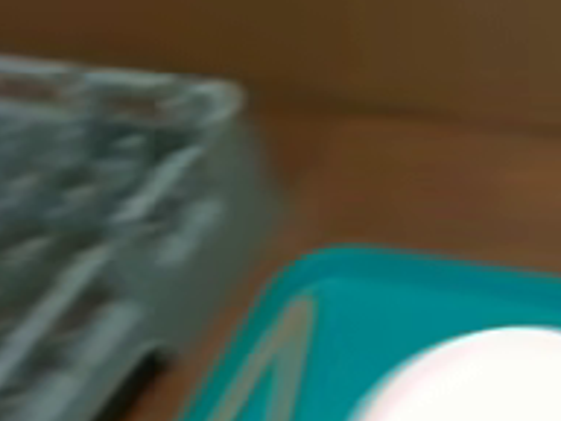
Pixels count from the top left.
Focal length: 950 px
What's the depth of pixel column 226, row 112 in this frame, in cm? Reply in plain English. Pixel column 226, row 112 is at a depth of 67.8 centimetres.
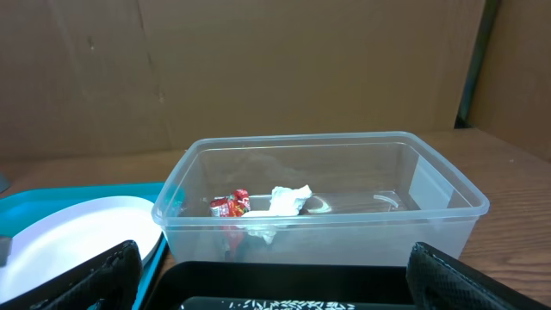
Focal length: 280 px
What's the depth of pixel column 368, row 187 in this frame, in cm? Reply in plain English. Pixel column 368, row 187 is at a depth of 42.2 centimetres.
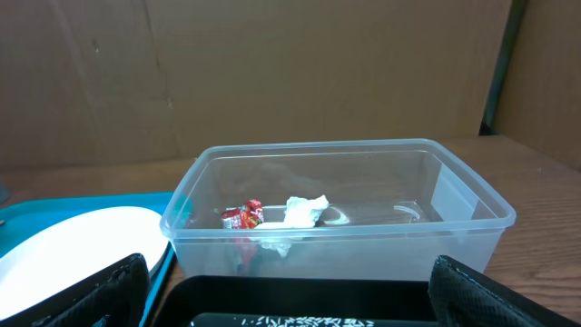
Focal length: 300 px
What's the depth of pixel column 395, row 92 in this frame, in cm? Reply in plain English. Pixel column 395, row 92 is at a depth of 57.4 centimetres.
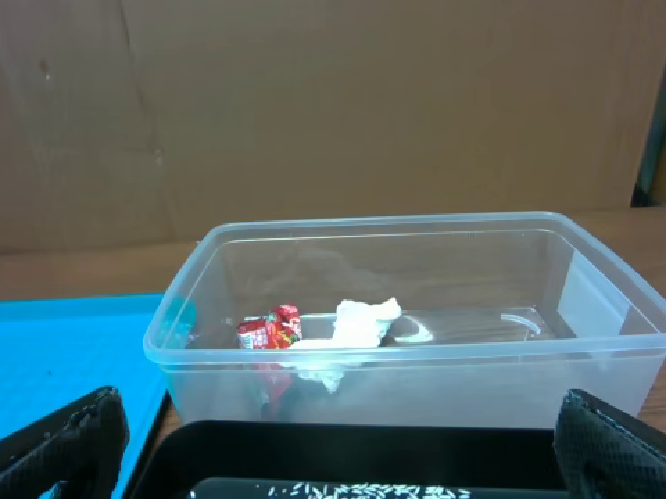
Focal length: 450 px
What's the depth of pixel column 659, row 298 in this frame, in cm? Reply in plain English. Pixel column 659, row 298 is at a depth of 25.7 centimetres.
